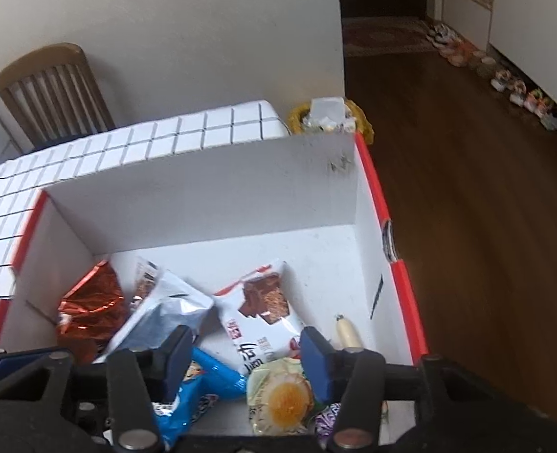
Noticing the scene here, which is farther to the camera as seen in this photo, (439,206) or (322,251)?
(439,206)

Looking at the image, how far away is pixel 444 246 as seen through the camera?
1171mm

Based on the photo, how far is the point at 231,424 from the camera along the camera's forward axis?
23.5cm

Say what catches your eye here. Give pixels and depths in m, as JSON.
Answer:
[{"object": "copper foil packet", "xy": [91, 308], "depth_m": 0.258}, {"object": "chocolate wafer packet", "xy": [265, 308], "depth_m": 0.264}, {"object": "yellow bin", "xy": [328, 117], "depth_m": 1.158}, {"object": "white packet", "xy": [167, 313], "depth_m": 0.254}, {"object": "white cardboard box", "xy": [206, 190], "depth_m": 0.298}, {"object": "blue cookie packet", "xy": [221, 379], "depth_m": 0.227}]

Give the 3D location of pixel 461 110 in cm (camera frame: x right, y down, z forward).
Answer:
(96.1, -61.2, 166.6)

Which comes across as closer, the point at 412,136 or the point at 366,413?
the point at 366,413

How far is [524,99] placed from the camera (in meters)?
1.61

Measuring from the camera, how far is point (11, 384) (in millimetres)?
62

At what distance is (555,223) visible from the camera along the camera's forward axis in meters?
1.17

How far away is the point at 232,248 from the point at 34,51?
1.08 meters

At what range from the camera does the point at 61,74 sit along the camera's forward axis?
96.0 centimetres

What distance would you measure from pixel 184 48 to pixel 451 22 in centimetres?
214.5

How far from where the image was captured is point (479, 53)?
1.86 m

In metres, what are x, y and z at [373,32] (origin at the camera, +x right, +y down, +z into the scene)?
(0.696, -1.374, 2.266)

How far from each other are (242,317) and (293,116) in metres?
1.08

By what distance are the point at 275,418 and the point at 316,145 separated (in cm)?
19.5

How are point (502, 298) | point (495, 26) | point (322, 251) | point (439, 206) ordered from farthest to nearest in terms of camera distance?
point (495, 26) > point (439, 206) > point (502, 298) > point (322, 251)

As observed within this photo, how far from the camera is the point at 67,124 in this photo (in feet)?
3.64
